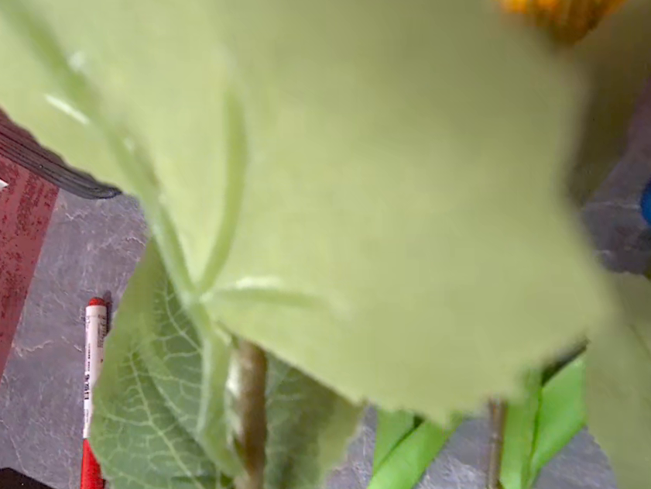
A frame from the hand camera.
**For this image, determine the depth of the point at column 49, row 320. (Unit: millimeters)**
468 mm.

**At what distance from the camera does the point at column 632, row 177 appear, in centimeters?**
23.4 cm.

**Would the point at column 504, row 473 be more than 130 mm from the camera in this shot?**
Yep.

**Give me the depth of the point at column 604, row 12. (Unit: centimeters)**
21.0 cm.

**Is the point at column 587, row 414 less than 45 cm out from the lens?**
Yep.

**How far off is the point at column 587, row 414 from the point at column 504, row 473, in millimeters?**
38 mm.

